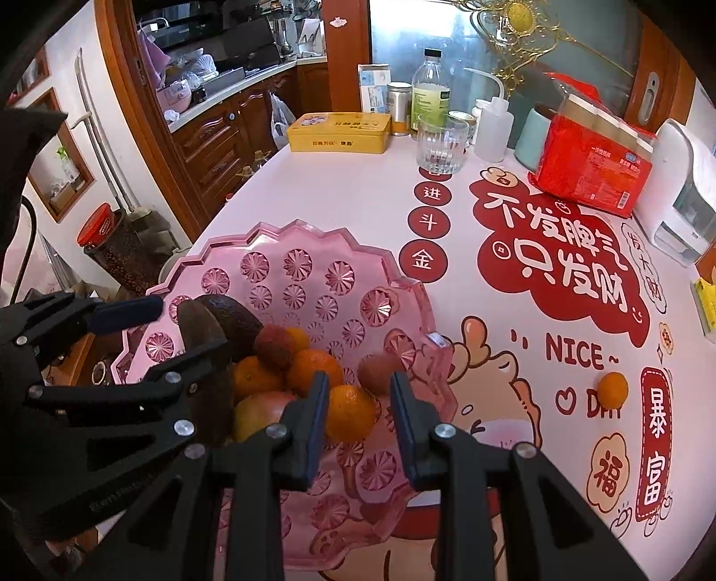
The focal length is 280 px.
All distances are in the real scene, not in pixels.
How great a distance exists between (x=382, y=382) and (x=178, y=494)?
141mm

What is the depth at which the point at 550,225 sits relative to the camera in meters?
0.33

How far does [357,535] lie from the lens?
0.374 feet

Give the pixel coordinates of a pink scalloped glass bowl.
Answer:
(286, 233)

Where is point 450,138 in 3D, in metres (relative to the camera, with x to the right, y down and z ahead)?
(0.136, -0.253, 0.335)

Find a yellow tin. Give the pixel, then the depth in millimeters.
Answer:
(338, 132), 404 millimeters

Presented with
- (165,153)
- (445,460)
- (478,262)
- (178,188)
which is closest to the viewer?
(445,460)

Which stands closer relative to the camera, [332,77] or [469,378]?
[469,378]

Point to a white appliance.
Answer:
(684, 196)

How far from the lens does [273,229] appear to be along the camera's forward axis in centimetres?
23.6

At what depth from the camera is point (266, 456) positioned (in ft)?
0.22

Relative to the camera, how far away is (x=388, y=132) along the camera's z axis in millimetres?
437

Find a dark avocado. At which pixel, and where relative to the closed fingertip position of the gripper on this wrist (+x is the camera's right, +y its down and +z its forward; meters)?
[236, 317], offset (-0.099, -0.029, 0.075)

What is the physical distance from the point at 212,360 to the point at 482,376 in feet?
0.70

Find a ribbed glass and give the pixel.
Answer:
[441,143]

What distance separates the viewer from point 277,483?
0.208 ft

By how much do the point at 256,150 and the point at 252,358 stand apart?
61.80 inches

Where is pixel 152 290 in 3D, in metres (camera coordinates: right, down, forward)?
(-0.196, -0.017, 0.206)

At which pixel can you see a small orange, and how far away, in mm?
(349, 410), 165 mm

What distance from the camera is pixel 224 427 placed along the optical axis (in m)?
0.14

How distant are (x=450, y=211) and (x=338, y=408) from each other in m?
0.29

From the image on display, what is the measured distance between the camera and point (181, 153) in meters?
0.81
